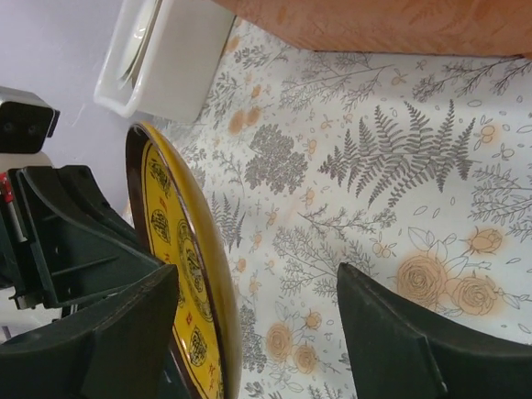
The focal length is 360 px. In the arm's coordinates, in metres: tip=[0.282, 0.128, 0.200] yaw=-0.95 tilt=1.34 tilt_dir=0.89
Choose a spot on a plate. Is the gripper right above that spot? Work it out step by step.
Plate: at (173, 220)
Spot straight below the gripper: (449, 306)
Offset right in the image ≈ -0.066 m
Offset up in the image ≈ 0.040 m
Image right, in the arm's axes = (cos(yaw), sin(yaw)) = (cos(-0.95), sin(-0.95)) = (0.582, -0.813)
Image up, in the arm's axes = (-sin(yaw), cos(yaw)) = (0.813, 0.582)
Move = offset right * image right + offset up * image up = -0.066 * (0.582, -0.813) + 0.040 * (0.813, 0.582) = (-0.006, 0.077) m
Goal = tip + move = (0.282, 0.128) + (-0.006, 0.077) = (0.276, 0.205) m
Distance to move = sqrt((-0.006)^2 + 0.077^2) = 0.077 m
Lined up (within 0.02 m)? 0.077 >= 0.02, so no
